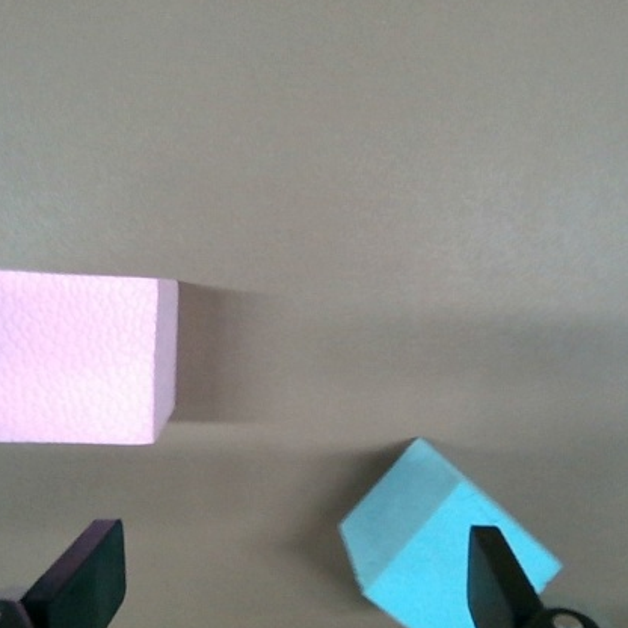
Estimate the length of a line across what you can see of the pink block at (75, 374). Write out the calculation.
True size ~ 5.8 cm
Edge pixels: (73, 442), (78, 275)
Size in pixels = sqrt((78 - 73)**2 + (442 - 275)**2) = 167 px
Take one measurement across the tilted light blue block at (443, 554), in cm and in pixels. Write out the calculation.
True size ~ 6.0 cm
Edge pixels: (388, 615), (491, 501)
Size in pixels = sqrt((491 - 388)**2 + (615 - 501)**2) = 154 px
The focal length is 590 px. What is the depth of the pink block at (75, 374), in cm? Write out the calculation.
Distance from the camera = focal length * true size / size in pixels = 590 * 5.8 / 167 = 20.5 cm
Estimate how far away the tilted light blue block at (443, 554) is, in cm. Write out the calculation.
Distance from the camera = focal length * true size / size in pixels = 590 * 6.0 / 154 = 23.0 cm
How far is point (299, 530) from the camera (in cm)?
28.1
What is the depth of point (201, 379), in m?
0.269
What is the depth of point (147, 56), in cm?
25.3
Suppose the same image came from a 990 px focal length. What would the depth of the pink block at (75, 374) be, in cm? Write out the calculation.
Distance from the camera = focal length * true size / size in pixels = 990 * 5.8 / 167 = 34.4 cm
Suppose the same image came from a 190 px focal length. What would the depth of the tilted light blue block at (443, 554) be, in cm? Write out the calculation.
Distance from the camera = focal length * true size / size in pixels = 190 * 6.0 / 154 = 7.4 cm
